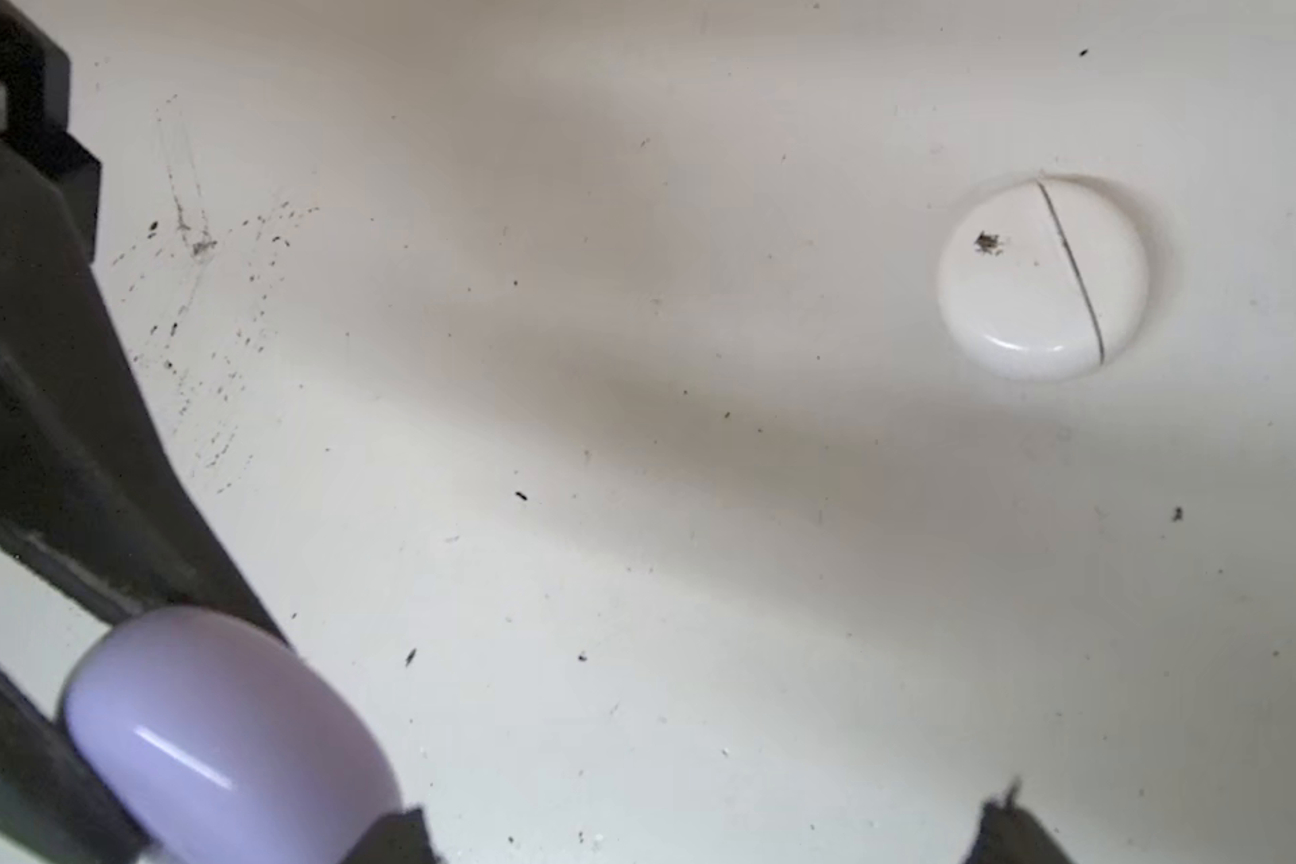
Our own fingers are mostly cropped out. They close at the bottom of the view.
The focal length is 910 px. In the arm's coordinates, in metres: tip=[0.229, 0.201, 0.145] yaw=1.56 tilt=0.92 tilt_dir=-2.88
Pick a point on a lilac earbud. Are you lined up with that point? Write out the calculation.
Lilac earbud: pixel (223, 743)
Where the gripper would land if it went straight down: (884, 805)
Error right in the picture ≈ -0.060 m
Error up in the picture ≈ 0.011 m
Picture right, in the arm's axes = (cos(yaw), sin(yaw)) = (cos(1.56), sin(1.56)) = (0.011, 1.000)
Picture up, in the arm's axes = (-sin(yaw), cos(yaw)) = (-1.000, 0.011)
Move = error right × picture right + error up × picture up = -0.060 × (0.011, 1.000) + 0.011 × (-1.000, 0.011) = (-0.012, -0.060) m
New position = tip + move = (0.229, 0.201) + (-0.012, -0.060) = (0.217, 0.141) m
Distance to move = √((-0.012)² + (-0.060)²) = 0.061 m
Lined up (within 0.02 m)? 0.061 ≥ 0.02, so no
